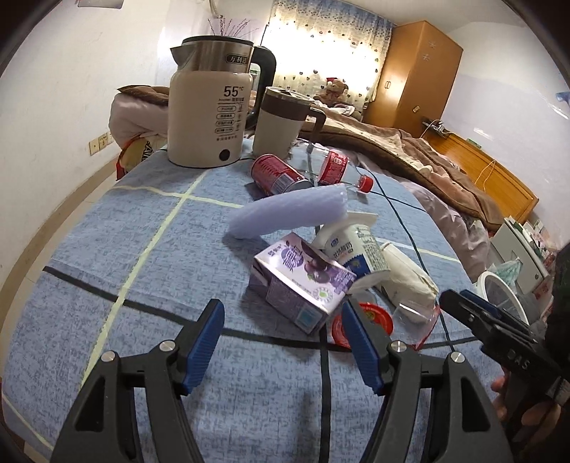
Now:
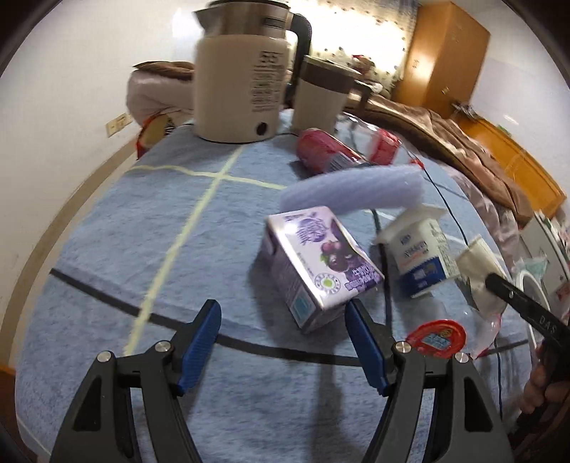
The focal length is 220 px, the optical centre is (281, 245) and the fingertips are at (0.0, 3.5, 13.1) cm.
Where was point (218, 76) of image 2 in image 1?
[188, 109]
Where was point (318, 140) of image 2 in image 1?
[268, 164]
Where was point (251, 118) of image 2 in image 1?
[215, 145]
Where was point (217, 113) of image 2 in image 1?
[186, 141]
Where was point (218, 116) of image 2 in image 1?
[188, 144]
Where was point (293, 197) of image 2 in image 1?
[239, 216]
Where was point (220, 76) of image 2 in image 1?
[189, 109]
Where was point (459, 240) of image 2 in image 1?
[408, 247]
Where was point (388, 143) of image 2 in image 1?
[337, 163]
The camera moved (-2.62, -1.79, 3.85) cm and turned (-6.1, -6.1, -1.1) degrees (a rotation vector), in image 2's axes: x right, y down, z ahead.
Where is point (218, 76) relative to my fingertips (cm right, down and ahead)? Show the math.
Match in image 1: (188, 109)
Lens distortion: too large to triangulate
Estimated depth ~ 20.1 cm
Right of the camera ~ -7.7 cm
Down from the camera ~ -20.6 cm
From the fingertips = (right, down, depth) - fingertips = (-7.7, -20.6, 20.1) - (0.0, 3.5, 13.1) = (-7.7, -24.1, 7.0) cm
Would closing now pinch that exact spot? no
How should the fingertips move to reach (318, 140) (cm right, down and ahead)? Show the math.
Match in image 1: (268, 164)
Lens distortion: too large to triangulate
Estimated depth ~ 21.7 cm
Right of the camera ~ 4.0 cm
Down from the camera ~ -11.4 cm
From the fingertips = (right, down, depth) - fingertips = (4.0, -11.4, 21.7) - (0.0, 3.5, 13.1) = (4.0, -14.9, 8.6) cm
Would closing now pinch that exact spot? no
